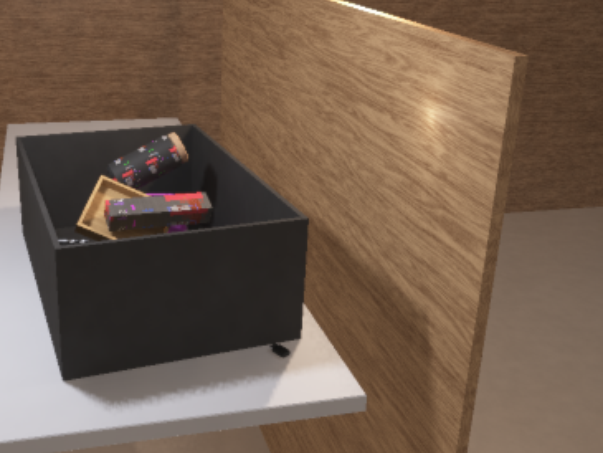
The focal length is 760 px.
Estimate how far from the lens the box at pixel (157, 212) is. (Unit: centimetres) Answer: 134
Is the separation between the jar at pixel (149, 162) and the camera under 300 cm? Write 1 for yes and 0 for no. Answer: 1
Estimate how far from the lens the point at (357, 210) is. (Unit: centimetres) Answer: 156
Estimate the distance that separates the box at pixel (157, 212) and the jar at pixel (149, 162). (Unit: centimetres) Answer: 16
